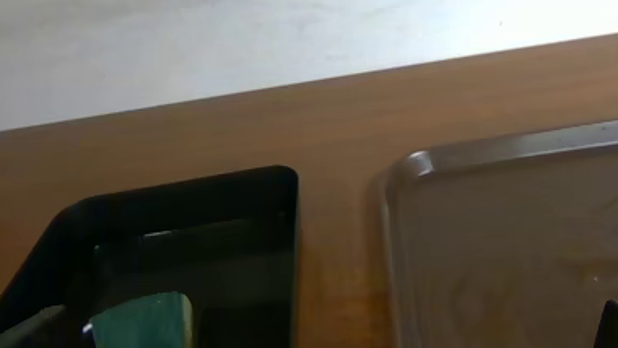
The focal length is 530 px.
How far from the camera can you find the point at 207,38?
61.2cm

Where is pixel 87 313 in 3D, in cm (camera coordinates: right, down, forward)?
(-14.9, 9.3, 36.9)

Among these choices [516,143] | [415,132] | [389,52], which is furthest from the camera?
[389,52]

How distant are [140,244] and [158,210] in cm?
3.1

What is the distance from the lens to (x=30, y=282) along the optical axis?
0.355 metres

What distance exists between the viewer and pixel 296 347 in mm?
306

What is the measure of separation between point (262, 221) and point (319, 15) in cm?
28.3

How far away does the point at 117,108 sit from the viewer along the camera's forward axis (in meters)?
0.674

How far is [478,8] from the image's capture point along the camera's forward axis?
1.865 ft

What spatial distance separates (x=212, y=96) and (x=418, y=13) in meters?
0.265

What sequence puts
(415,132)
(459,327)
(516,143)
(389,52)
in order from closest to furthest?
(459,327) < (516,143) < (415,132) < (389,52)

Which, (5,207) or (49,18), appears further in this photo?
(49,18)

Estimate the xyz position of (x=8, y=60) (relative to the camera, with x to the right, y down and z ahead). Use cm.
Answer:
(-36.1, -13.7, 64.9)

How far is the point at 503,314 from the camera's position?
0.293m

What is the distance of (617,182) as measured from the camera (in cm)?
36.0

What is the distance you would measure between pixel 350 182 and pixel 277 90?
9.15 inches

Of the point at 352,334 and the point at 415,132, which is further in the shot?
the point at 415,132

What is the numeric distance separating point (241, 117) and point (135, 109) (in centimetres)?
16.9

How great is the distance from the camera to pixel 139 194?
1.344 ft

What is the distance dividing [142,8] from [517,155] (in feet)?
1.436

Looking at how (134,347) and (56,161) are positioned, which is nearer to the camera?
(134,347)

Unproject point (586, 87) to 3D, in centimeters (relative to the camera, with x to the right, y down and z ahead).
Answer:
(26.5, -8.3, 48.3)

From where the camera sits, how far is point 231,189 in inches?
15.81
